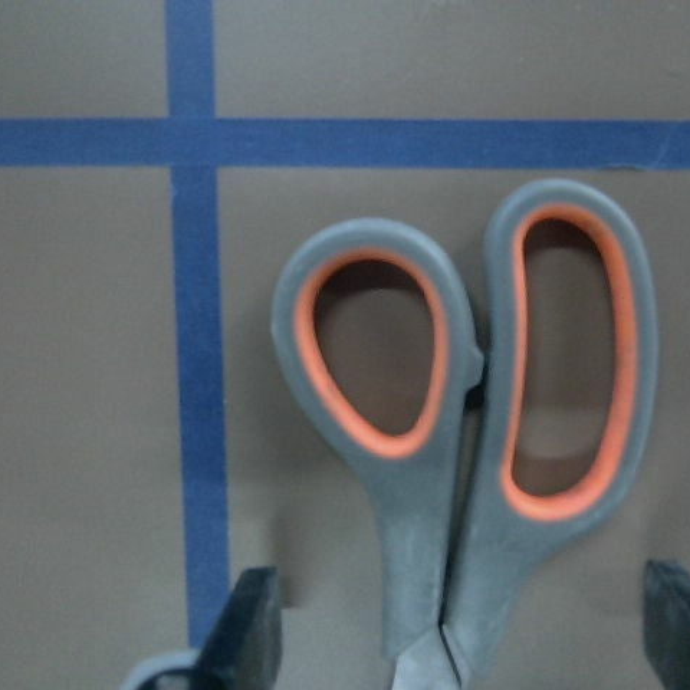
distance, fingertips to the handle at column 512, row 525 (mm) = 31
